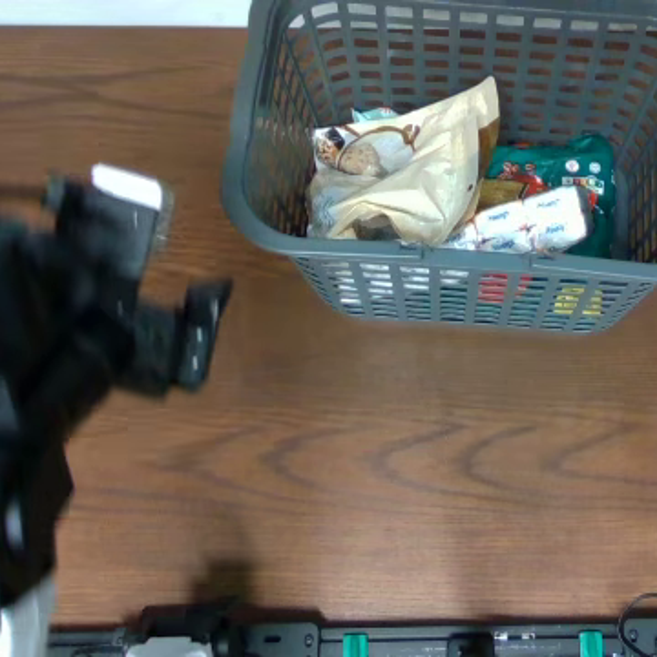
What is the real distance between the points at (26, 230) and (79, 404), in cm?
9.9
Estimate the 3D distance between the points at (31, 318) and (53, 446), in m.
0.061
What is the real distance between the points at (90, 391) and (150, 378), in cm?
6.5
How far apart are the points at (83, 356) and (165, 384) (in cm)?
7.2
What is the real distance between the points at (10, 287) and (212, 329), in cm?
15.3
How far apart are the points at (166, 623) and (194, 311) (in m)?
0.312
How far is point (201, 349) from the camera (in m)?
0.522
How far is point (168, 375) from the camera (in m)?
0.509
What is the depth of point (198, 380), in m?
0.534
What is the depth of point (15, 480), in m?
0.354
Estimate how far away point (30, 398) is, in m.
0.405
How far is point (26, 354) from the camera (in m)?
0.394
